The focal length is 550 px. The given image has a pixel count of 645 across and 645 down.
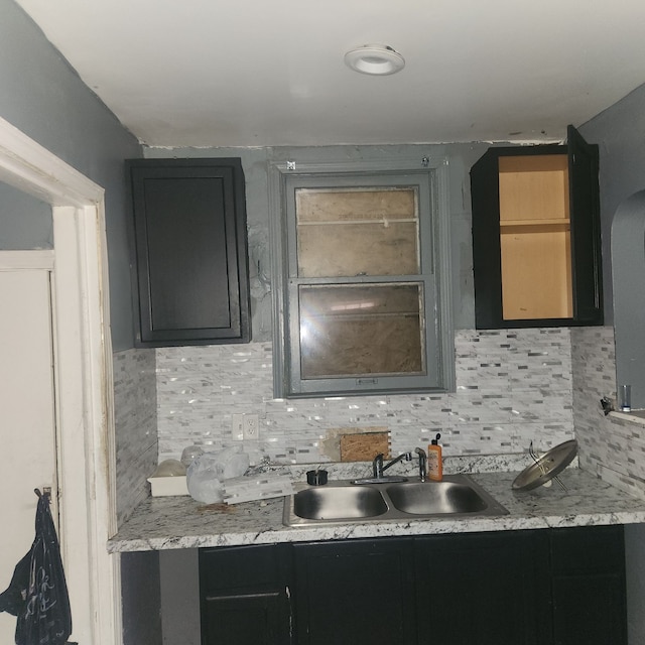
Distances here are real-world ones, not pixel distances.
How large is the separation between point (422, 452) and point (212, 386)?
1051 mm

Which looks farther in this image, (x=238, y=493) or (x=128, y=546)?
(x=238, y=493)

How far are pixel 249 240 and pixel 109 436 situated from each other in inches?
45.4

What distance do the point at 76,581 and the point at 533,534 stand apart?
1.68 meters

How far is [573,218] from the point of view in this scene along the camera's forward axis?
2.16 m

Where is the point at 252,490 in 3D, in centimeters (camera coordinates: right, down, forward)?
(-30, 72, 236)

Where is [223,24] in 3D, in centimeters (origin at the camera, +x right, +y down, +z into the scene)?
(-28, -84, 154)

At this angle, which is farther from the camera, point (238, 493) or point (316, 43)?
point (238, 493)

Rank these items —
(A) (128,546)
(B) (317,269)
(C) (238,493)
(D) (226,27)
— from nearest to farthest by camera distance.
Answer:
(D) (226,27), (A) (128,546), (C) (238,493), (B) (317,269)

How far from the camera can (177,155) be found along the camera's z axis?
2.65 m

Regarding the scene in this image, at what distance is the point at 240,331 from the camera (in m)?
2.35

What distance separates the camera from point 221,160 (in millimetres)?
2289

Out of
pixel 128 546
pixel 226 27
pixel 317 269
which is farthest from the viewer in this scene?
pixel 317 269

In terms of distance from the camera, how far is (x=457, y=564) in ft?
6.82

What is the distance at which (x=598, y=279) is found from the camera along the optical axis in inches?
93.7

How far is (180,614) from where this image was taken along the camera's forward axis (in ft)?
8.63

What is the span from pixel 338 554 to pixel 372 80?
174cm

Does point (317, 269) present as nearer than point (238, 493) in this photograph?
No

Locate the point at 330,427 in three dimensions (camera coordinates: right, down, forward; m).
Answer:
(0.04, 0.52, 2.68)

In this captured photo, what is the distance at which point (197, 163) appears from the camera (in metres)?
2.29

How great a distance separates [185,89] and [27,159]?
29.0 inches

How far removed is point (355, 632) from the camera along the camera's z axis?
205 cm

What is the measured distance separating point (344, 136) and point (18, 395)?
5.83 feet
